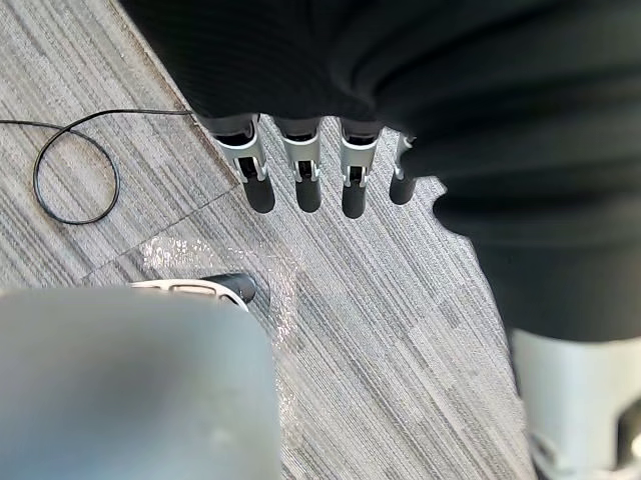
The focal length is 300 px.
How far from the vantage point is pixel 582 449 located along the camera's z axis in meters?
0.057

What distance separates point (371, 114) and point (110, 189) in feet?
1.847

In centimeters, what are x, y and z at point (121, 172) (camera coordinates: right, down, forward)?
(-34.6, -12.8, 50.7)

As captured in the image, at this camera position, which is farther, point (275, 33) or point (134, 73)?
point (134, 73)

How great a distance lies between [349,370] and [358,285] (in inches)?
6.74

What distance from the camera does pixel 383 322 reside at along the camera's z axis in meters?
0.608

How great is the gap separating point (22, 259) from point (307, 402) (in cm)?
54.3

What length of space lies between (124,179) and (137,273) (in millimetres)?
159

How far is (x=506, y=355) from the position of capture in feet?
2.176

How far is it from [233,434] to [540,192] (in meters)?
0.152

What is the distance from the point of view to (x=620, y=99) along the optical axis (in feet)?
0.151

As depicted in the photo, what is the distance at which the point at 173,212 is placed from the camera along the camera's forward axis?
52.4 centimetres

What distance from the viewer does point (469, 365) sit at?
0.648m

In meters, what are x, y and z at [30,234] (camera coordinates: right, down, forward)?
(-0.481, -0.024, 0.487)

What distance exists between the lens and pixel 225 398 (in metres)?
0.145

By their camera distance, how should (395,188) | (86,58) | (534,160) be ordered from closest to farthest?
1. (534,160)
2. (395,188)
3. (86,58)

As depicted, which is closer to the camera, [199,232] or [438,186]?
[199,232]

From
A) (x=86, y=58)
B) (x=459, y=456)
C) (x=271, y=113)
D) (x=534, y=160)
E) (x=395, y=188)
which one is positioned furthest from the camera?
(x=459, y=456)

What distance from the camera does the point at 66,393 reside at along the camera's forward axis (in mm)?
111

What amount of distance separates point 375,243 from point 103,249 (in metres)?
0.475

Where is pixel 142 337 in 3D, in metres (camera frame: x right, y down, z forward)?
(-0.085, 0.040, 0.139)

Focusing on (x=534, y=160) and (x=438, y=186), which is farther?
(x=438, y=186)

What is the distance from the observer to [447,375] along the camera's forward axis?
641 mm
